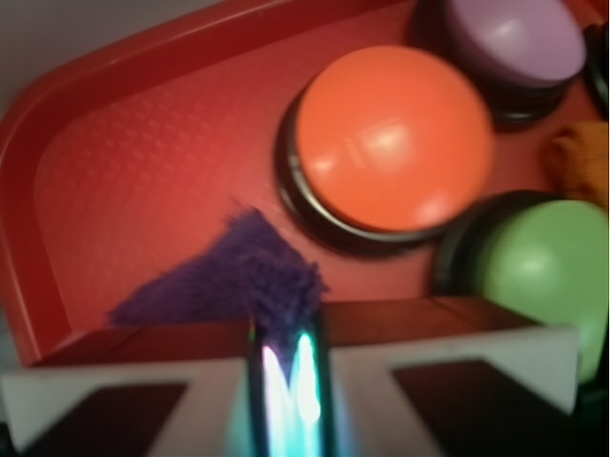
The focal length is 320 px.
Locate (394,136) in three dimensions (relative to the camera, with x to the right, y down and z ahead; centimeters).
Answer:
(3.6, -3.3, 10.8)

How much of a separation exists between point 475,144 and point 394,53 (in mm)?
44

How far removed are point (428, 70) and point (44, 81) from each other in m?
0.162

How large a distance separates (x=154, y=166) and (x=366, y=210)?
9.6cm

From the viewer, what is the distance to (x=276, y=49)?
149mm

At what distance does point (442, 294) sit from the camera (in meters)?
0.128

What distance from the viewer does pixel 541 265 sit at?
10.8 cm

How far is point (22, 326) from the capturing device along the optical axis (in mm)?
117

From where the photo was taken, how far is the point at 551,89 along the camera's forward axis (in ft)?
0.397

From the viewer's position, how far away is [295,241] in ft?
0.457

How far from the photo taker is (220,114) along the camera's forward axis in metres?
0.145

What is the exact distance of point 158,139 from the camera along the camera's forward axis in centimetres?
14.2

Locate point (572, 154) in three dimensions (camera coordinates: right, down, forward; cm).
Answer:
(12.5, -3.5, 12.7)

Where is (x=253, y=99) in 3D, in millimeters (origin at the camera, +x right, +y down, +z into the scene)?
(-17, -63, 146)

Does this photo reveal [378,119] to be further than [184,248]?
No

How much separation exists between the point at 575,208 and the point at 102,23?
203 millimetres

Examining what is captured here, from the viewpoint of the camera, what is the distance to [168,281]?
0.130 m

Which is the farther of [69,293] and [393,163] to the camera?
[69,293]

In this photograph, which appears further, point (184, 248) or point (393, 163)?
point (184, 248)

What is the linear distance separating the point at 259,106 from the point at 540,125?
0.142 meters

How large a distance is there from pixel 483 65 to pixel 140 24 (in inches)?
5.79
